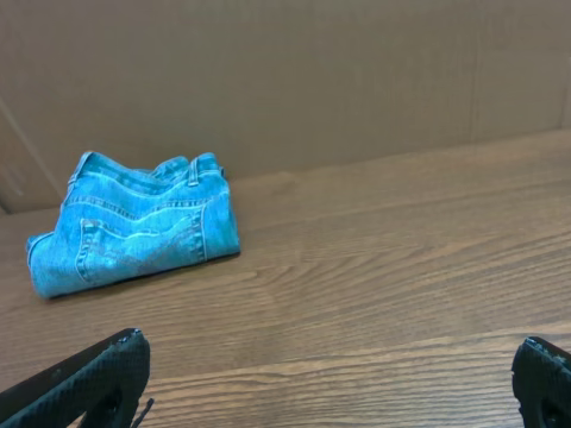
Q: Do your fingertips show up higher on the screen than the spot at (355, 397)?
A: Yes.
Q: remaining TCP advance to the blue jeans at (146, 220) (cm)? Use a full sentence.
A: The blue jeans at (146, 220) lies ahead of the gripper tips, along the gripper axis, by 32.6 centimeters.
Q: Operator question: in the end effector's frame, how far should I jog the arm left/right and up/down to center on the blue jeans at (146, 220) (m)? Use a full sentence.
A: The alignment correction needed for the blue jeans at (146, 220) in the tool frame is 0.216 meters to the left and 0.129 meters down.
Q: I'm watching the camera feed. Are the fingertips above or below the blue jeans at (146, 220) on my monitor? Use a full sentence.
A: The fingertips appear below the blue jeans at (146, 220) in the camera image.
